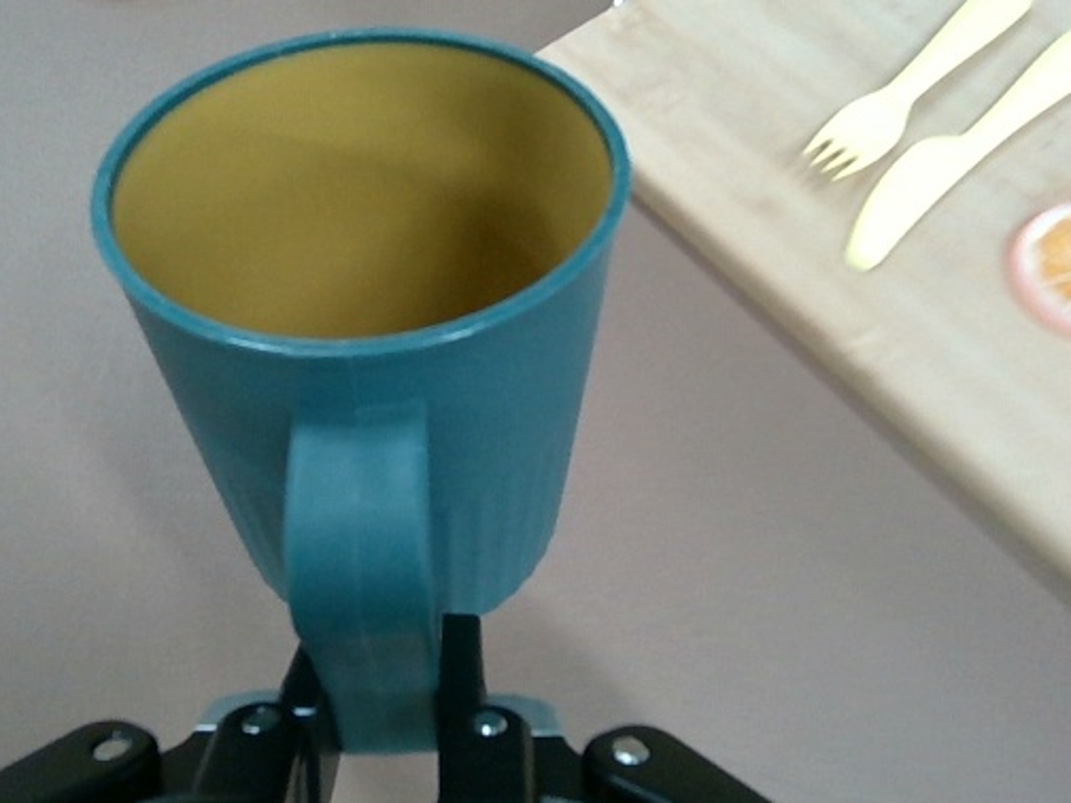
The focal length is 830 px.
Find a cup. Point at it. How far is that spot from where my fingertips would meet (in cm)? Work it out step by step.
Where the fingertips would meet: at (392, 694), depth ≈ 16.4 cm
Cup: at (355, 226), depth ≈ 16.8 cm
Forward = object depth - fingertip depth = 16.8 - 16.4 = 0.4 cm
Right of the fingertips ≈ -0.8 cm
Down from the fingertips ≈ -9.4 cm
Straight-line distance = sqrt(forward^2 + right^2 + down^2) = sqrt(0.4^2 + (-0.8)^2 + (-9.4)^2) = 9.4 cm
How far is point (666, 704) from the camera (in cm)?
26.2
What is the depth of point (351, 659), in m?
0.110
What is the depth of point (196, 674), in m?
0.267
